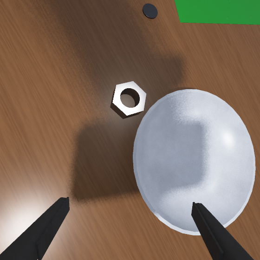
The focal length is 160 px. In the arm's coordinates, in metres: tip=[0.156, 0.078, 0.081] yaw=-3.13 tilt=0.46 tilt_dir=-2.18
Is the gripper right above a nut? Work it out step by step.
Nut: pixel (131, 92)
Spot straight below the gripper: (115, 187)
Offset right in the picture: about 0.011 m
Offset up in the picture: about 0.099 m
Picture right, in the arm's axes = (cos(yaw), sin(yaw)) = (cos(-3.13), sin(-3.13)) = (-1.000, -0.012)
Picture up, in the arm's axes = (-sin(yaw), cos(yaw)) = (0.012, -1.000)
Move = offset right * picture right + offset up * picture up = 0.011 * (-1.000, -0.012) + 0.099 * (0.012, -1.000) = (-0.010, -0.099) m
Target = tip + move = (0.156, 0.078) + (-0.010, -0.099) = (0.146, -0.021) m
Length of the move = sqrt((-0.010)^2 + (-0.099)^2) = 0.100 m
Lined up (within 0.02 m)? 0.100 >= 0.02, so no
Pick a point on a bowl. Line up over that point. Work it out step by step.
Bowl: pixel (193, 159)
Spot straight below the gripper: (115, 187)
Offset right in the picture: about 0.089 m
Offset up in the picture: about 0.031 m
Picture right, in the arm's axes = (cos(yaw), sin(yaw)) = (cos(-3.13), sin(-3.13)) = (-1.000, -0.012)
Picture up, in the arm's axes = (-sin(yaw), cos(yaw)) = (0.012, -1.000)
Move = offset right * picture right + offset up * picture up = 0.089 * (-1.000, -0.012) + 0.031 * (0.012, -1.000) = (-0.089, -0.032) m
Target = tip + move = (0.156, 0.078) + (-0.089, -0.032) = (0.067, 0.046) m
Length of the move = sqrt((-0.089)^2 + (-0.032)^2) = 0.095 m
Lined up already (within 0.02 m)? 0.095 >= 0.02, so no
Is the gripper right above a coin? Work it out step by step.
Coin: pixel (150, 11)
Spot straight below the gripper: (115, 187)
Offset right in the picture: about 0.032 m
Offset up in the picture: about 0.212 m
Picture right, in the arm's axes = (cos(yaw), sin(yaw)) = (cos(-3.13), sin(-3.13)) = (-1.000, -0.012)
Picture up, in the arm's axes = (-sin(yaw), cos(yaw)) = (0.012, -1.000)
Move = offset right * picture right + offset up * picture up = 0.032 * (-1.000, -0.012) + 0.212 * (0.012, -1.000) = (-0.029, -0.212) m
Target = tip + move = (0.156, 0.078) + (-0.029, -0.212) = (0.127, -0.134) m
Length of the move = sqrt((-0.029)^2 + (-0.212)^2) = 0.214 m
Lined up (within 0.02 m)? 0.214 >= 0.02, so no
